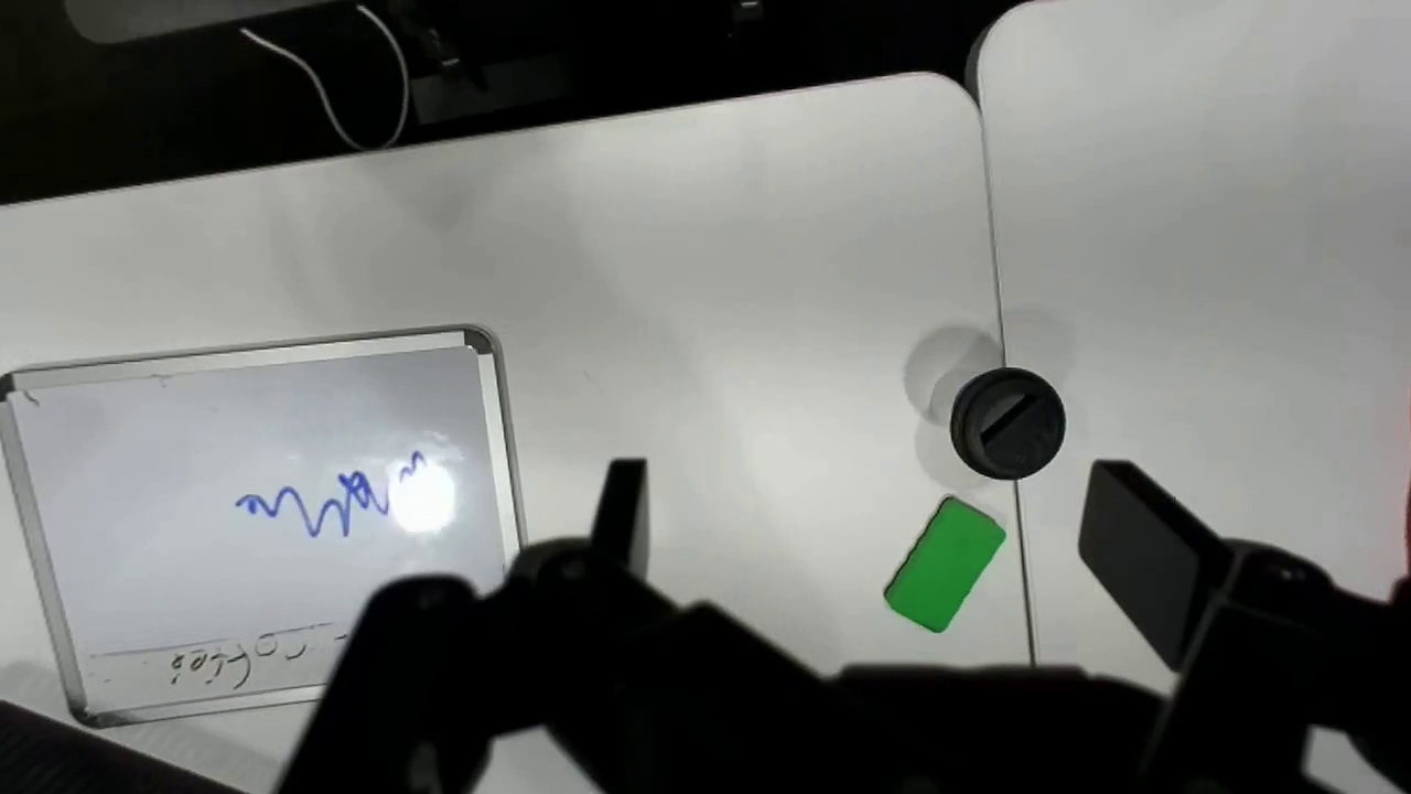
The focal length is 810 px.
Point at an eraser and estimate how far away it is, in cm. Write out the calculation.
Position in the image: (947, 565)
Edge pixels: (909, 619), (979, 510)
Span in the image = √((979 - 909)² + (619 - 510)²) = 130 px
Real span ≈ 10.5 cm
Distance from the camera = focal length · real span / span in the image = 810 · 10.5 / 130 = 65.4 cm
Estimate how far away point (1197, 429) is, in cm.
66.8
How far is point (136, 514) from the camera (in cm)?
60.9
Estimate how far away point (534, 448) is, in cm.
63.1
